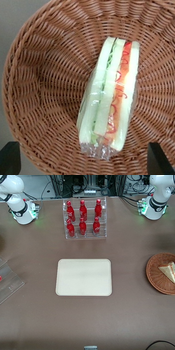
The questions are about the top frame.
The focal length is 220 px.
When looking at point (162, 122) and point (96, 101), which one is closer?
point (96, 101)

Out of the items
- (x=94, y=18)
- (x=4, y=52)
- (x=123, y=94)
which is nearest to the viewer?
(x=123, y=94)

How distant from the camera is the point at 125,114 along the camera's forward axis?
240 mm

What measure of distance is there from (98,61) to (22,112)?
5.23 inches

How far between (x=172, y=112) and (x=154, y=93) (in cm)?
4.3

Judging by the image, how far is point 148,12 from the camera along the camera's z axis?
0.279 metres

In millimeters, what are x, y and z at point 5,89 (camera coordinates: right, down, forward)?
(-108, 2, 296)

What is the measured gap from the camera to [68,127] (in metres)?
0.344

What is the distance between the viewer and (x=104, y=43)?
0.941 ft

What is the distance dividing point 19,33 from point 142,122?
8.63 inches

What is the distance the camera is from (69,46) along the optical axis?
31.7 cm

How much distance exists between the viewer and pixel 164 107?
0.328 metres

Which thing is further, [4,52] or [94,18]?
[4,52]

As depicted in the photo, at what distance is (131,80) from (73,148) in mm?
157

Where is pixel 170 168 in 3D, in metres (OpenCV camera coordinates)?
(0.044, 0.043, 0.114)

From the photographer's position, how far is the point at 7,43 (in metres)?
0.332

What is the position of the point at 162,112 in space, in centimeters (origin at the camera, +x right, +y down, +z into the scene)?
(11.6, 3.8, 33.1)

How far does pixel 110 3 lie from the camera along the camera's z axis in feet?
0.916

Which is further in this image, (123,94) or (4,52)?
(4,52)

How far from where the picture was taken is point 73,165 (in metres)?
0.336

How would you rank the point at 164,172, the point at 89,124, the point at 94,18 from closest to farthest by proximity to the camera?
the point at 164,172 → the point at 89,124 → the point at 94,18

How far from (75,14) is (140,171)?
0.246 meters

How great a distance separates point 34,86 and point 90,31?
116mm
